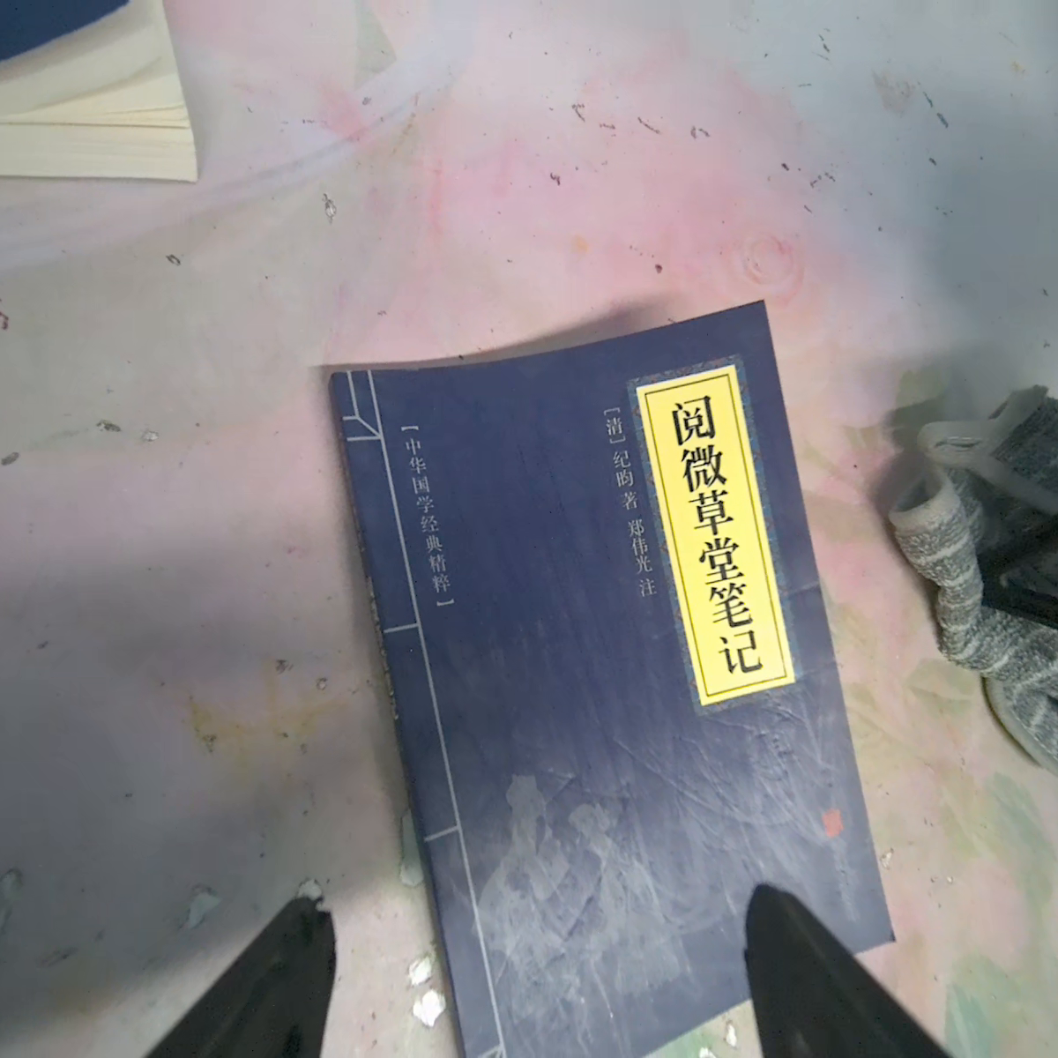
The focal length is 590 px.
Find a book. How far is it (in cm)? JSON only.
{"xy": [607, 685], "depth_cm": 16.8}
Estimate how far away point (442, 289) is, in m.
0.185
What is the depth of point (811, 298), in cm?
24.5
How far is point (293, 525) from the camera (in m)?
0.157
